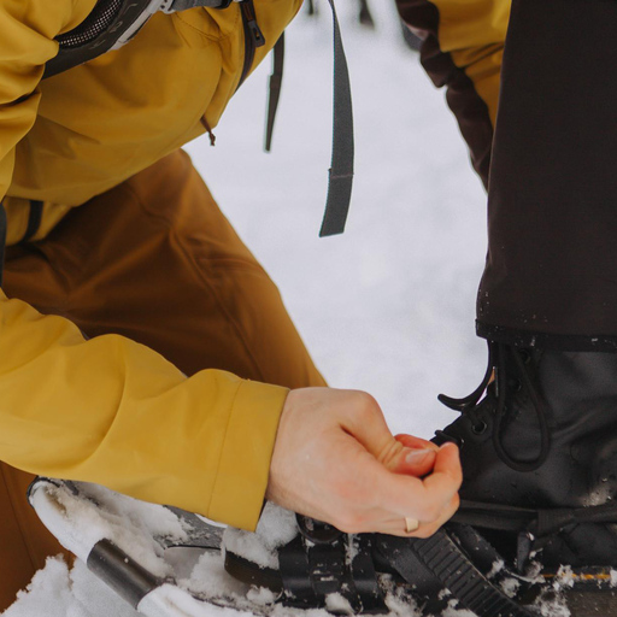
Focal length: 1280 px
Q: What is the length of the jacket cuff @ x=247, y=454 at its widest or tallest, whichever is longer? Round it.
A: 3 in
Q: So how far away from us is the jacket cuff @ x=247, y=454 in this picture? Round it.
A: 31 in
